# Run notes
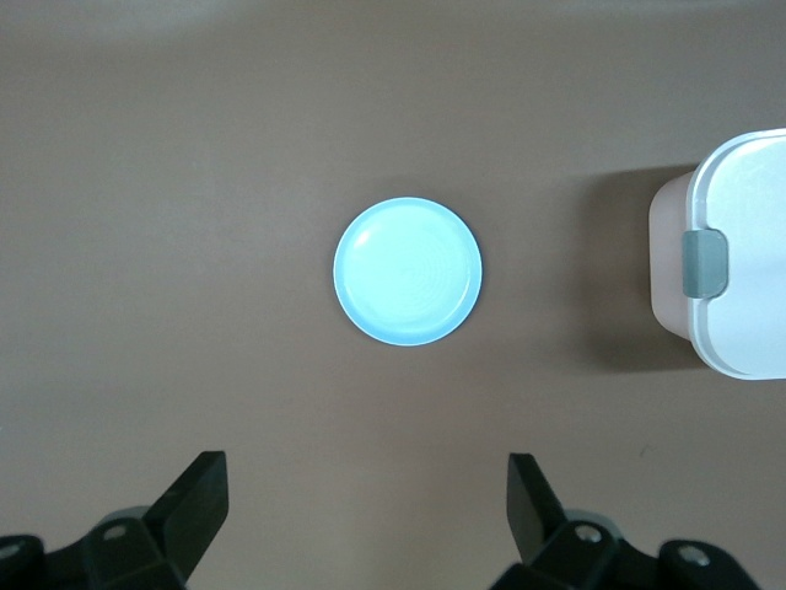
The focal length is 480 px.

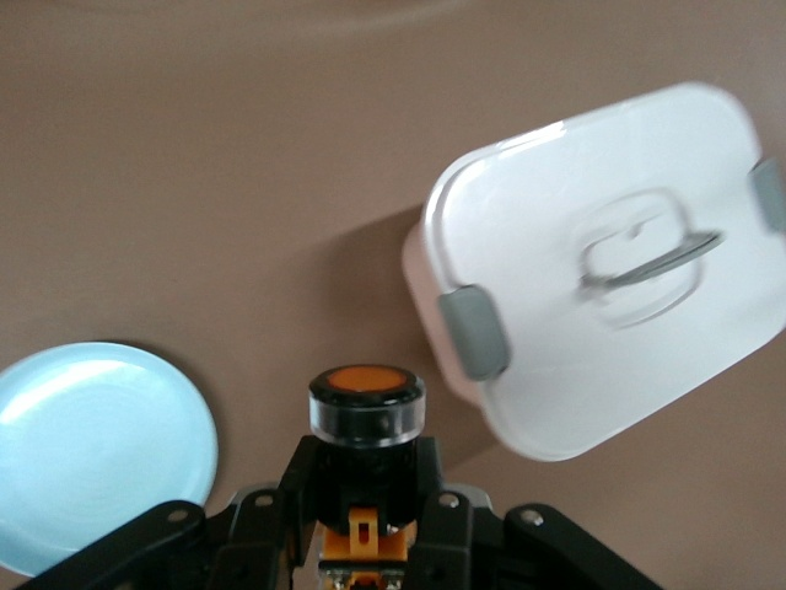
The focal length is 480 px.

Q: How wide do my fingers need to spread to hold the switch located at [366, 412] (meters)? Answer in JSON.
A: {"value_m": 0.034}
